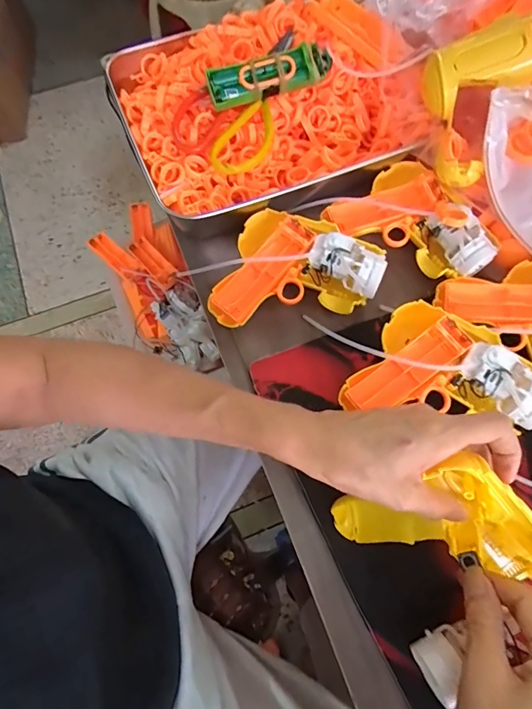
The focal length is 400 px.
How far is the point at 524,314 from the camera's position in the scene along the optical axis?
35.0 centimetres

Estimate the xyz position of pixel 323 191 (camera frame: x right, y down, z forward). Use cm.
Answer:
(5.8, -16.4, 40.5)

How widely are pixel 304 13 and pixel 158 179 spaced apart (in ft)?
0.886

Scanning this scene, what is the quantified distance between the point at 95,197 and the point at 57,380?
3.985ft

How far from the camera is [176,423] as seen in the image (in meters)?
0.279

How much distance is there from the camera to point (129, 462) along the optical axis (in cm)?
43.6

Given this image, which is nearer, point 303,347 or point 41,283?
point 303,347

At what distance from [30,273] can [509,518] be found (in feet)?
4.360

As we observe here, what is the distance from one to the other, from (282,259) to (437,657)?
1.032 ft

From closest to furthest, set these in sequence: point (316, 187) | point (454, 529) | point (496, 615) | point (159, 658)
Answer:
point (496, 615)
point (454, 529)
point (159, 658)
point (316, 187)

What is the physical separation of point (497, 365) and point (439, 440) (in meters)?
0.121

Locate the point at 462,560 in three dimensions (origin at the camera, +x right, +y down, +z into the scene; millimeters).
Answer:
(130, 136, 266)

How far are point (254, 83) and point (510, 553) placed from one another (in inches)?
17.56

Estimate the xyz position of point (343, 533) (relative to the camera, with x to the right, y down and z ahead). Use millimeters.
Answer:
(59, 136, 307)

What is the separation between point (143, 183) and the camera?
1.325 m

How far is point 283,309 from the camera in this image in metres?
0.379

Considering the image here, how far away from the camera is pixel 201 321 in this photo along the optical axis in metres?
0.568

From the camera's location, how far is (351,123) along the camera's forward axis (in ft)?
1.402

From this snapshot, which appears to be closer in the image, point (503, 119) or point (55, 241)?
point (503, 119)

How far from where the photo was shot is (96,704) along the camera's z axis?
233 mm

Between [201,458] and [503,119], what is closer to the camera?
[503,119]

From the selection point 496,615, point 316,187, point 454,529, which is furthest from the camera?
point 316,187

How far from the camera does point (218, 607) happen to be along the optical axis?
18.40 inches
